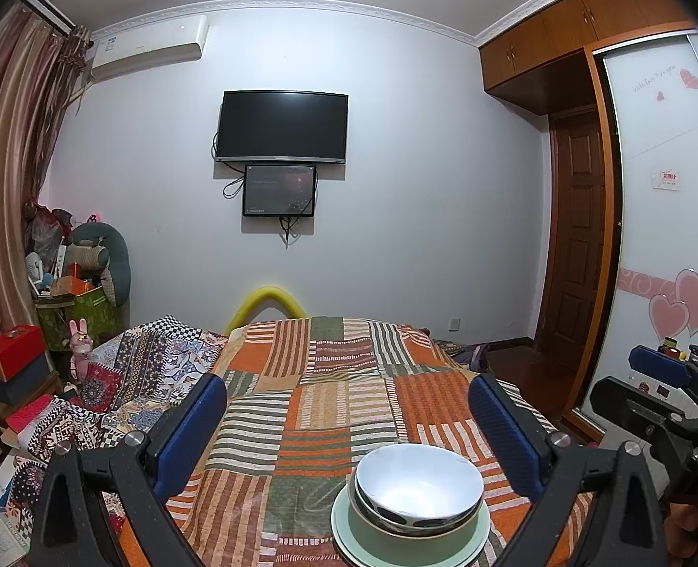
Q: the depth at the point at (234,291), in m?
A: About 1.649 metres.
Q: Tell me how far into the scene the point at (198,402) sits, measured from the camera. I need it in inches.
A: It's about 3.4 inches away.
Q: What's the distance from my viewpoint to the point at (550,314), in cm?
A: About 200.9 centimetres from the camera.
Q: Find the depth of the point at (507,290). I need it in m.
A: I'd say 2.121 metres.
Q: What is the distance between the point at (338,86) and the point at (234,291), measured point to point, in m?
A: It's about 1.399 metres.
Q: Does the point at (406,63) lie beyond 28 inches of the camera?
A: yes
